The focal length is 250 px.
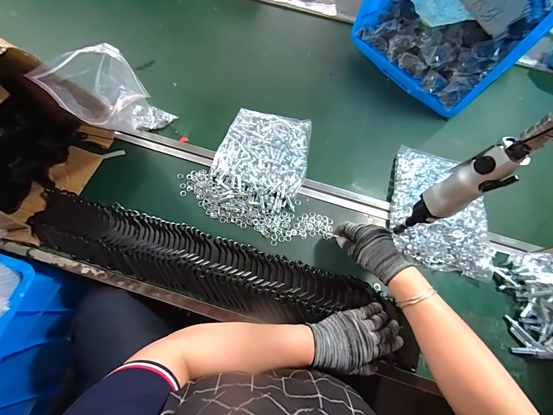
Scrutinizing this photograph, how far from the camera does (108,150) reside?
563mm

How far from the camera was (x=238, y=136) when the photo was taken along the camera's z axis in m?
0.571

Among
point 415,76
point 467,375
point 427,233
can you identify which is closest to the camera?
point 467,375

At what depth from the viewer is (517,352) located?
1.440 ft

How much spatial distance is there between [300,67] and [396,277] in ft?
2.035

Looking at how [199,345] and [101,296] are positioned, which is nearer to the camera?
[199,345]

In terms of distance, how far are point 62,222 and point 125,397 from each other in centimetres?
43.2

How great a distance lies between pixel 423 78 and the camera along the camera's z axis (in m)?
0.679

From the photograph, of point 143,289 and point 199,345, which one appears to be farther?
point 143,289

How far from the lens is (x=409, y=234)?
496 mm

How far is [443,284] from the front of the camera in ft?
1.602

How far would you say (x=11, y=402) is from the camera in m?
0.469

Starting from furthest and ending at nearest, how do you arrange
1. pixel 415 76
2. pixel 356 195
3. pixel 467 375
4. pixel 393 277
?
pixel 415 76
pixel 356 195
pixel 393 277
pixel 467 375

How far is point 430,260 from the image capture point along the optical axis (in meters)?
0.496

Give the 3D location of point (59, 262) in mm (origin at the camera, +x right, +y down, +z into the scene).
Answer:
(-403, 102, 464)

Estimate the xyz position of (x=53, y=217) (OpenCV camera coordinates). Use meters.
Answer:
(-0.444, 0.020, 0.497)

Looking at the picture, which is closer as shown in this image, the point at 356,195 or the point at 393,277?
the point at 393,277

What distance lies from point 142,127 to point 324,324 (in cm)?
57.0

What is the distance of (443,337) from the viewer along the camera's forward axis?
0.333 metres

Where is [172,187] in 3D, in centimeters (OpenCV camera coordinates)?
(-22.3, -4.3, 53.7)

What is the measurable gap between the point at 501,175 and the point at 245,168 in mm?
414

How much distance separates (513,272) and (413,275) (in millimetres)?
266

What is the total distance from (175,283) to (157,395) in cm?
21.7
